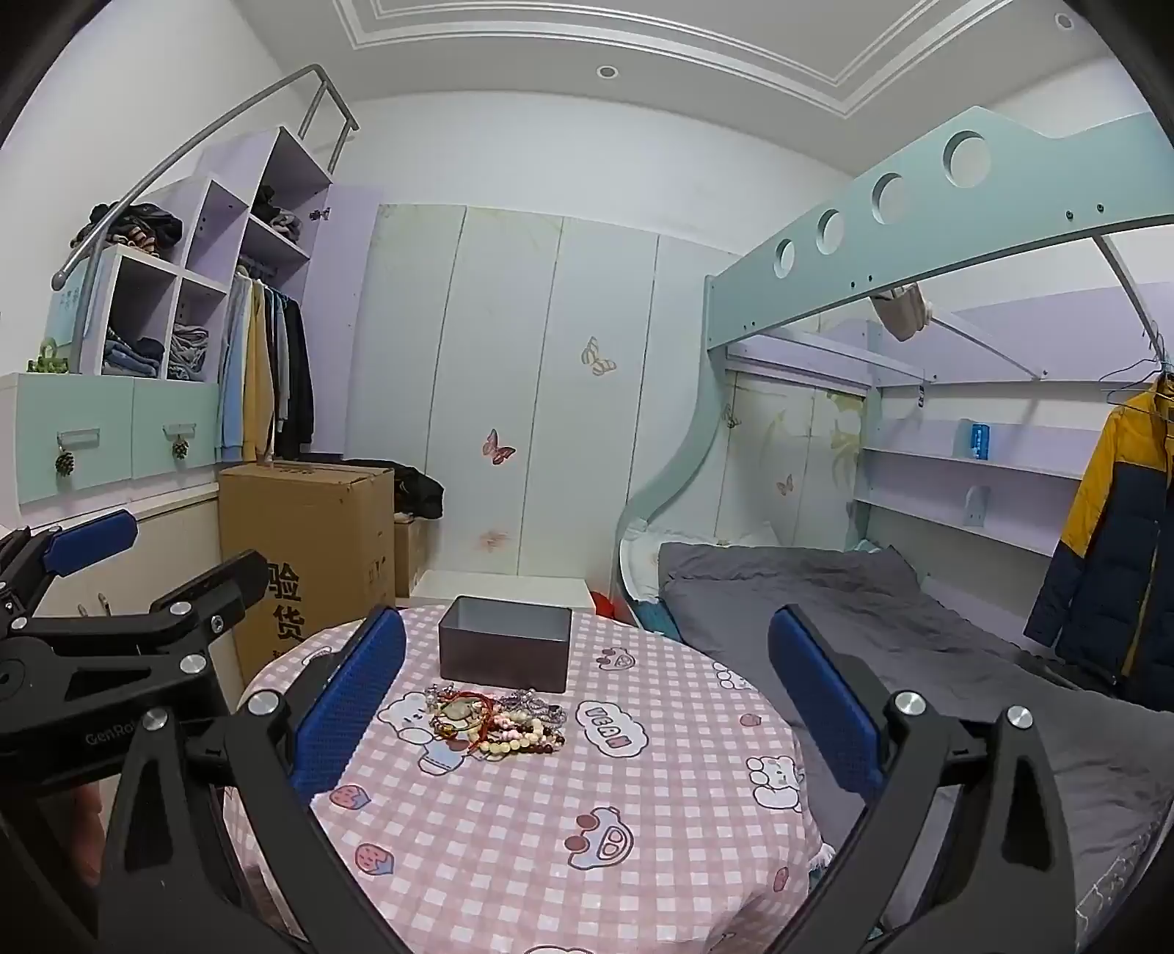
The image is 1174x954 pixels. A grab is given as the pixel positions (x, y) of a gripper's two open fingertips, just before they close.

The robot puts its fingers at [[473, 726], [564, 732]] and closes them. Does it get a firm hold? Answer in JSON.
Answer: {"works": true}

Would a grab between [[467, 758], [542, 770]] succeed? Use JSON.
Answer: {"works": false, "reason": "misses"}

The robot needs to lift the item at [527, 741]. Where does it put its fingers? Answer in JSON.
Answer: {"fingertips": [[485, 733], [555, 732]]}

